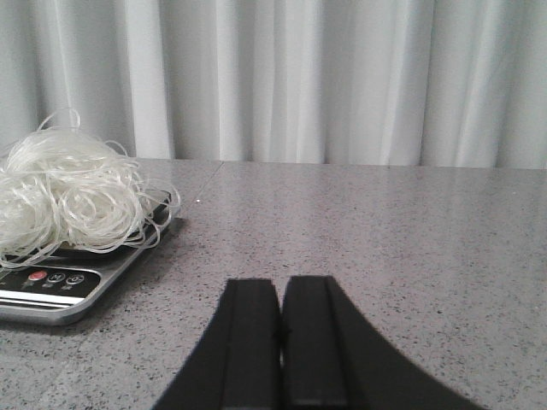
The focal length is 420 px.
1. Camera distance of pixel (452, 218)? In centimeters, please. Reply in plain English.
The depth is 47.6 cm.
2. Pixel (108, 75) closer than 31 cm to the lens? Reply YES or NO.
NO
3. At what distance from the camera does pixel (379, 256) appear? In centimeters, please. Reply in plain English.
Roughly 38.8 cm.
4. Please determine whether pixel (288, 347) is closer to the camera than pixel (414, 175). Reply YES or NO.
YES
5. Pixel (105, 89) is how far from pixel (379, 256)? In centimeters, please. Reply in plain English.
Roughly 56.8 cm.
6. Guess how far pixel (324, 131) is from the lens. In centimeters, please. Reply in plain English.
Its depth is about 69.6 cm.
